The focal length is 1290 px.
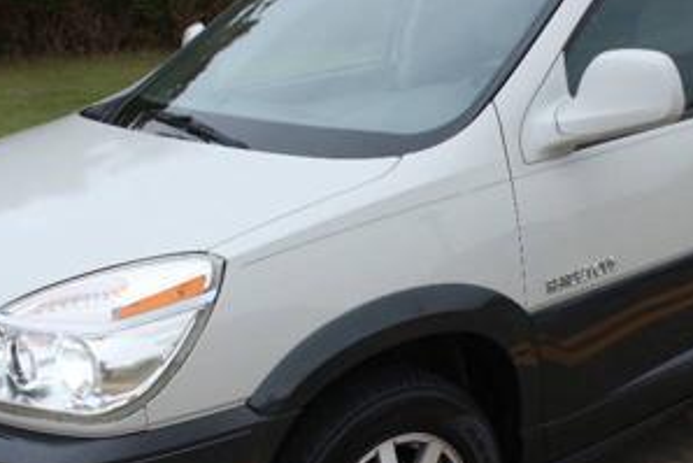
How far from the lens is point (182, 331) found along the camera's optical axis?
286cm

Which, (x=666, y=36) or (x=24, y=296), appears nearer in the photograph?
(x=24, y=296)

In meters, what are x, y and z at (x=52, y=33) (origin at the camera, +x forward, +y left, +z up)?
(22.77, 5.12, 3.45)

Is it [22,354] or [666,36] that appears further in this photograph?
[666,36]

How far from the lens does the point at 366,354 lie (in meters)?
3.09

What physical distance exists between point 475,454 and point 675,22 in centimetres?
154

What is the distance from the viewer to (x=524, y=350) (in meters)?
3.43

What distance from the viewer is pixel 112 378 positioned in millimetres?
2823

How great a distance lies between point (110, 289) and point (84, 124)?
138 cm

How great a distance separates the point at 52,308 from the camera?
289cm

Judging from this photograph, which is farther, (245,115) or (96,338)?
(245,115)

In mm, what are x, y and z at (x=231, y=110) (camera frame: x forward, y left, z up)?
(3895, 344, 364)

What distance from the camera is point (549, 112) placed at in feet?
11.4

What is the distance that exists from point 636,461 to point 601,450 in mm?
709

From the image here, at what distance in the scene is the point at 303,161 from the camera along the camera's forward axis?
335 centimetres

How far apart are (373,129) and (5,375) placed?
3.93 feet

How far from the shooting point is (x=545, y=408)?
139 inches

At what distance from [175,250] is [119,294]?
0.54ft

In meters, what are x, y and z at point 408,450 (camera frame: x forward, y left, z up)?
(3.31, -0.16, -0.56)

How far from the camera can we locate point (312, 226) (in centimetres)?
306

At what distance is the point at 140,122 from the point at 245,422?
1.39 meters
